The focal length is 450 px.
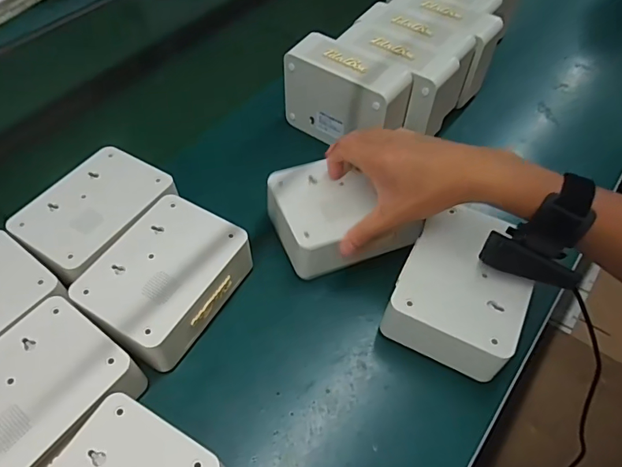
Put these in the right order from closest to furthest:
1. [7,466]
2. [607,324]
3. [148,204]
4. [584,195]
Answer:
[7,466], [584,195], [148,204], [607,324]

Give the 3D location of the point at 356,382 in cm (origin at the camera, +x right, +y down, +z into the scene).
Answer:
(4.0, 13.1, 39.3)

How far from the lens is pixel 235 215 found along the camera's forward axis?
1.657ft

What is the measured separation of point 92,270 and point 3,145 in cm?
34.2

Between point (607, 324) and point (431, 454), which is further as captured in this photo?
point (607, 324)

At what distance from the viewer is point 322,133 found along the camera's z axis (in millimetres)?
566

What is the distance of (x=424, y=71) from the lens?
49.8 centimetres

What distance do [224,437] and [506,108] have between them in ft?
3.55

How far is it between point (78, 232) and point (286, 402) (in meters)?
0.25

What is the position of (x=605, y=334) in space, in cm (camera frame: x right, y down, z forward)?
(57.6, 20.1, 91.6)

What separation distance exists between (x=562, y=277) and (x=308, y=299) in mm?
215

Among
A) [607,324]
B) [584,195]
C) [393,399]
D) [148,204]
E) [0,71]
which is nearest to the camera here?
[584,195]

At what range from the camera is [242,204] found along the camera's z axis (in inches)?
20.41

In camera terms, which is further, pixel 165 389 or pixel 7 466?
pixel 165 389

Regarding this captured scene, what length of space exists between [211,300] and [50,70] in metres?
0.59

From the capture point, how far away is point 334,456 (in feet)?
1.17

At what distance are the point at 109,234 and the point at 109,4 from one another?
591mm

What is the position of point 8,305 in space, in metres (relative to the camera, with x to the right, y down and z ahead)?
(-0.255, 0.060, 0.361)

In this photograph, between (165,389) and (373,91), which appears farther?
(373,91)

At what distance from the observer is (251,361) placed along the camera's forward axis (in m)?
0.40

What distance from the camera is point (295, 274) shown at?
0.45 metres

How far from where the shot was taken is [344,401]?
15.11 inches

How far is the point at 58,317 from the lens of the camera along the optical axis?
35.9cm
